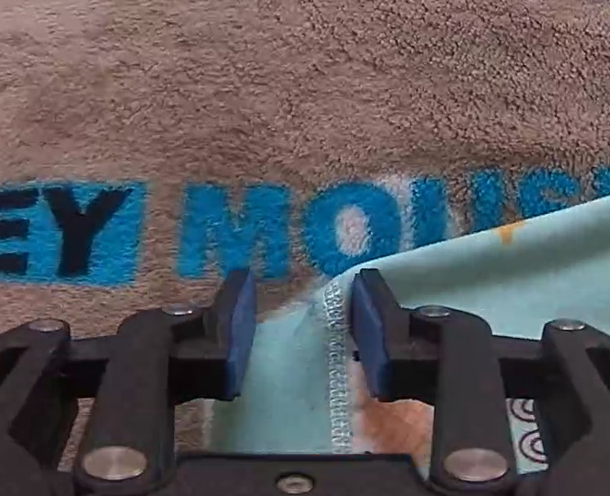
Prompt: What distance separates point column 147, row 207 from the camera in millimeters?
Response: 179mm

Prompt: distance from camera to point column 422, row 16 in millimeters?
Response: 201mm

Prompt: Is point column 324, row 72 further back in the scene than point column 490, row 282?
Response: Yes

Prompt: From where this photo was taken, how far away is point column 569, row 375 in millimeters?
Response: 84mm

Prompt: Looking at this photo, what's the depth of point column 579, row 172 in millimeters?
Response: 177mm

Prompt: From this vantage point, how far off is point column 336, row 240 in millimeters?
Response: 173mm

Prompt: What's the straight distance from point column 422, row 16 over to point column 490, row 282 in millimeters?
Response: 100mm

